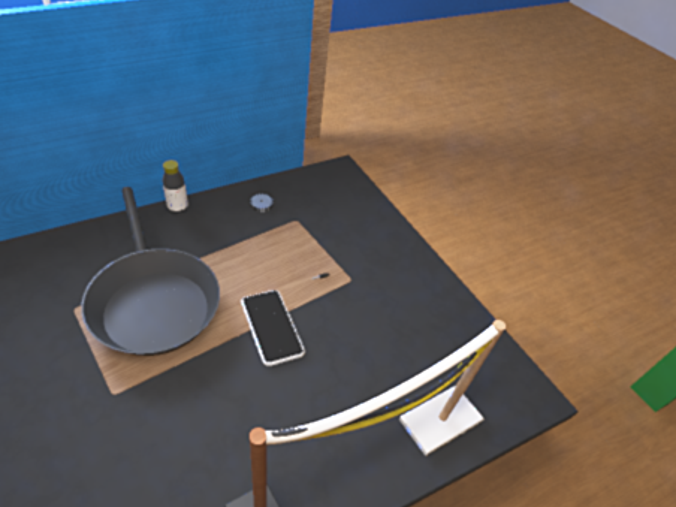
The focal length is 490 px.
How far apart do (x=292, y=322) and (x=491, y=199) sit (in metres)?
1.625

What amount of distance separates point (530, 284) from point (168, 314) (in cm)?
148.6

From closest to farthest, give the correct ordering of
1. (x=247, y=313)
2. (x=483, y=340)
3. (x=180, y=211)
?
1. (x=483, y=340)
2. (x=247, y=313)
3. (x=180, y=211)

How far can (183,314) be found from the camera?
89.1 cm

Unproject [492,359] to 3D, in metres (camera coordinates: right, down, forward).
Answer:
(0.281, 0.194, 0.907)

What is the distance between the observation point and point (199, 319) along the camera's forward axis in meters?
0.888

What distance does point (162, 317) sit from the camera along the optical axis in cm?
88.1

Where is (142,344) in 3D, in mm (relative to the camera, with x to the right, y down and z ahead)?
(-342, 159, 837)

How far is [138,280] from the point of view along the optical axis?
3.069 ft

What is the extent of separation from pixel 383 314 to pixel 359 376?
0.483 ft

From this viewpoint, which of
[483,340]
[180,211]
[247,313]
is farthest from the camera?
[180,211]

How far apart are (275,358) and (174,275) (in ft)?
0.909

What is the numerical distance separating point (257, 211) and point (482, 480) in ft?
3.212

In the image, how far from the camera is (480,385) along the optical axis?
866 millimetres

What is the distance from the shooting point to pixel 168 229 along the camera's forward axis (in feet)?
3.437

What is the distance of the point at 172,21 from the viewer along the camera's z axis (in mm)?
1132

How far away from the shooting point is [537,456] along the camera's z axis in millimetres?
1451

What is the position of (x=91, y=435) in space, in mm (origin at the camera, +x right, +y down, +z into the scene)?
(-378, 280, 720)

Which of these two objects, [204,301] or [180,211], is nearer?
[204,301]

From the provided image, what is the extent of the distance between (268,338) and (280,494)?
0.269 meters

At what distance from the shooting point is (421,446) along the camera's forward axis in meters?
0.765
